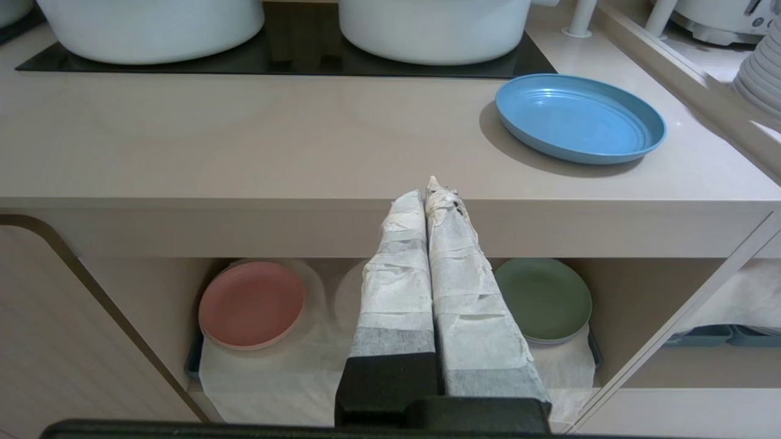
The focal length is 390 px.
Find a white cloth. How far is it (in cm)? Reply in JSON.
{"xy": [274, 378], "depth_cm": 69.3}
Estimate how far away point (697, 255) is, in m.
0.46
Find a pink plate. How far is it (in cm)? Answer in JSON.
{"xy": [251, 304], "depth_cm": 75.4}
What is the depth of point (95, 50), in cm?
54.7
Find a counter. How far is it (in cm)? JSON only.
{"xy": [244, 153], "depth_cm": 42.1}
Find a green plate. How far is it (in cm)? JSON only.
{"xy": [543, 297], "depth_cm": 76.8}
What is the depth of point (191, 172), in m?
0.40
